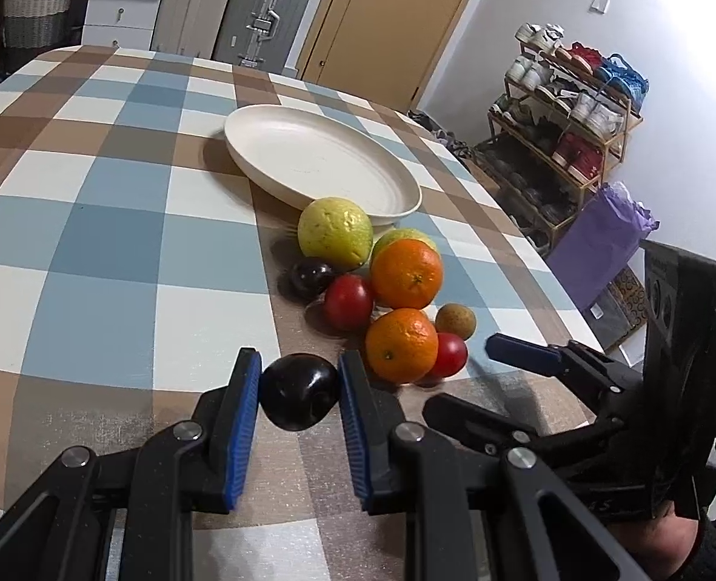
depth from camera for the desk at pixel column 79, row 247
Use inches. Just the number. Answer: 6.7
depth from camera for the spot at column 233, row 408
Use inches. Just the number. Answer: 3.4
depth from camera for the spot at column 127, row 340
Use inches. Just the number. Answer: 6.1
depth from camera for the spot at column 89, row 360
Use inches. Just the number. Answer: 5.4
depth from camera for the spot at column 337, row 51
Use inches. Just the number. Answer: 80.6
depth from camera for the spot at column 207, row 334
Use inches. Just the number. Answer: 7.1
